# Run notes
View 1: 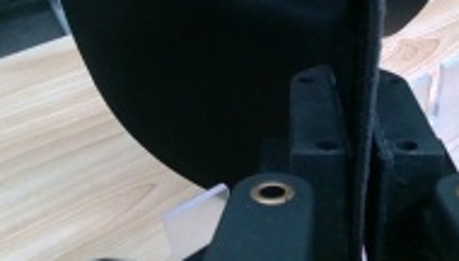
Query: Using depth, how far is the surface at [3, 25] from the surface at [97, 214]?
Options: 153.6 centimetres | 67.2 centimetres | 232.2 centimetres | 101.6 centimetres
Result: 153.6 centimetres
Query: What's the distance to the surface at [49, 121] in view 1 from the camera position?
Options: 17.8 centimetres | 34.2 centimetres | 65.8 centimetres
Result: 34.2 centimetres
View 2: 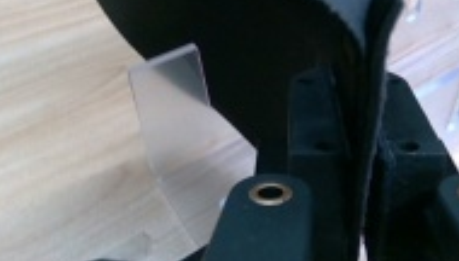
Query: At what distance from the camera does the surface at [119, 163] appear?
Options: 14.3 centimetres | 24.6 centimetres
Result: 24.6 centimetres
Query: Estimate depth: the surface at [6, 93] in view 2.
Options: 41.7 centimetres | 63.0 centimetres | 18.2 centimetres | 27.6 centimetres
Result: 27.6 centimetres
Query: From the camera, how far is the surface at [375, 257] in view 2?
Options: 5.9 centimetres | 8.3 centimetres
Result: 8.3 centimetres
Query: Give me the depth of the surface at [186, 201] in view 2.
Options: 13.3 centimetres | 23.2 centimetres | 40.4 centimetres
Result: 23.2 centimetres
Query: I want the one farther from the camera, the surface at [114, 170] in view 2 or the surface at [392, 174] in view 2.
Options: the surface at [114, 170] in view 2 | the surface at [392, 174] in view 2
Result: the surface at [114, 170] in view 2
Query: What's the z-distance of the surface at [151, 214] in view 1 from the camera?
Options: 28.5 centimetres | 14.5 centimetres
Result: 28.5 centimetres
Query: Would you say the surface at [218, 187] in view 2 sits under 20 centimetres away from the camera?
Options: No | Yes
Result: No
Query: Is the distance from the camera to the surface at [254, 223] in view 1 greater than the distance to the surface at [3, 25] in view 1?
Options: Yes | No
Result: No
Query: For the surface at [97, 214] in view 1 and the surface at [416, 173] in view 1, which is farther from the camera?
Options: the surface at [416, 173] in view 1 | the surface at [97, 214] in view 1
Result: the surface at [97, 214] in view 1
